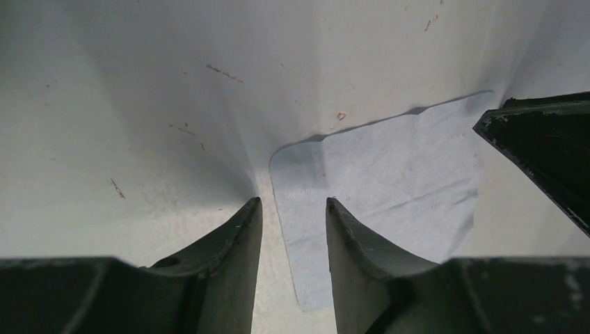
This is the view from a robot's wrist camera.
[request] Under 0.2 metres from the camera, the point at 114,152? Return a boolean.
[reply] True
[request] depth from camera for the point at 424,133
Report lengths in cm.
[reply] Approx. 16.7 centimetres.
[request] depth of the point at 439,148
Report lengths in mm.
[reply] Approx. 176 millimetres.
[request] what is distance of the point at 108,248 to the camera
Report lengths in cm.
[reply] Approx. 13.9 centimetres.
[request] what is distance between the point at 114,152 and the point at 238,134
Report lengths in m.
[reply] Approx. 0.050 metres.
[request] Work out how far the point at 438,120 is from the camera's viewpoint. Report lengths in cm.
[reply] Approx. 16.5 centimetres.
